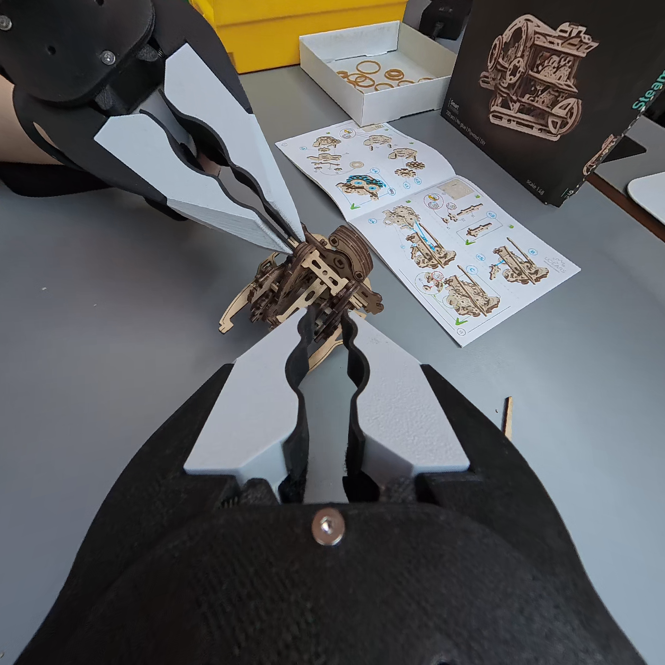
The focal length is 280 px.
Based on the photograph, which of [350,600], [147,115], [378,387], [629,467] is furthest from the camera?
[629,467]

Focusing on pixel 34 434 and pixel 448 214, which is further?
pixel 448 214

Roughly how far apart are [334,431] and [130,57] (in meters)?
0.215

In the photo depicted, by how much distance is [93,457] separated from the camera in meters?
0.165

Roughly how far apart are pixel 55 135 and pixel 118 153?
0.089ft

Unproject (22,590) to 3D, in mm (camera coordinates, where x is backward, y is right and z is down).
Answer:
(-136, -152, 126)

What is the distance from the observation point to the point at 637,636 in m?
0.133

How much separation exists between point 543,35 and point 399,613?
1.258 feet

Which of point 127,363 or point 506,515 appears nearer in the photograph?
point 506,515

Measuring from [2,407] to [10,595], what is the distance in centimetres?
10.5

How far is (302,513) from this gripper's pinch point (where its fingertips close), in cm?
11.2

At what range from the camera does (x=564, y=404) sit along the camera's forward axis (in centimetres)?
18.6

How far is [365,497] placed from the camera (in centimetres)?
15.9

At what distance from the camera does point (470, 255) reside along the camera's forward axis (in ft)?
0.805

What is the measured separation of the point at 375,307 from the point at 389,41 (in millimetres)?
520

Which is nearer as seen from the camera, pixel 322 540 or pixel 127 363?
pixel 322 540

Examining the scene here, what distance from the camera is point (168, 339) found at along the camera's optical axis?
0.202 m

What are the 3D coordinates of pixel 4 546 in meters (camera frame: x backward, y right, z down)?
(-0.145, -0.170, 0.111)

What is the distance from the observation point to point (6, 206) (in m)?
0.263

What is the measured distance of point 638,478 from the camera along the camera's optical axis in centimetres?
16.5

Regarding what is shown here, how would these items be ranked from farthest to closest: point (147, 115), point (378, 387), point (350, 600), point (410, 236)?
point (410, 236) → point (147, 115) → point (378, 387) → point (350, 600)

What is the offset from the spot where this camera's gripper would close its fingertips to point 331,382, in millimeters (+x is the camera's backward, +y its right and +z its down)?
(-37, 1, 47)

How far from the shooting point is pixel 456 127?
0.343 meters

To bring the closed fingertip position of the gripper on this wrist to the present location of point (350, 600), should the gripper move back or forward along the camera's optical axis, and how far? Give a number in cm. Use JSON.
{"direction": "back", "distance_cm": 11.1}

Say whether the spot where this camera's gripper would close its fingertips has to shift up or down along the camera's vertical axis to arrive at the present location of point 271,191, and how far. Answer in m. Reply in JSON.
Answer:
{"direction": "up", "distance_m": 0.057}

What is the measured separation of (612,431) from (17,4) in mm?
378

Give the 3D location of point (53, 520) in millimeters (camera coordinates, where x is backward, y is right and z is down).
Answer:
(-150, -150, 101)
